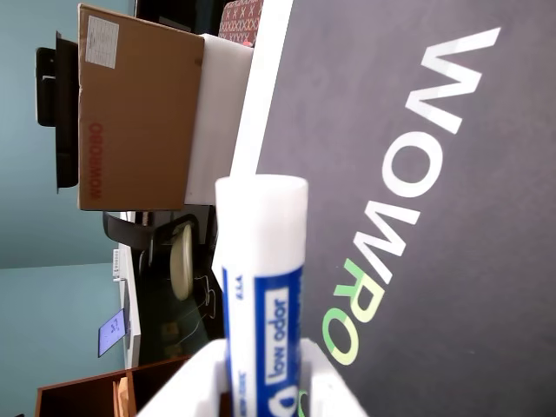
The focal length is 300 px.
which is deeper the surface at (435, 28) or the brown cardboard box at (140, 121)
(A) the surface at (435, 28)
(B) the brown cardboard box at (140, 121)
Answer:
(B)
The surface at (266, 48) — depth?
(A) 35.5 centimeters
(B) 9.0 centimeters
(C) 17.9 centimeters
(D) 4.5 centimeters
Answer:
(A)
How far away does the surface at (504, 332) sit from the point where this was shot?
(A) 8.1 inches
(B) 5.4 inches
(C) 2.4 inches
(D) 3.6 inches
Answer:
(B)
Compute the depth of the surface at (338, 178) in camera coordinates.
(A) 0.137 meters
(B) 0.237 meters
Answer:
(B)
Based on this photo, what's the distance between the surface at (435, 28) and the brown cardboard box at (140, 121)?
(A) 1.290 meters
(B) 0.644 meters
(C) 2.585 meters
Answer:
(B)
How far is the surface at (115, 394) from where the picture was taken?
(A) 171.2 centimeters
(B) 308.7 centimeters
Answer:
(A)
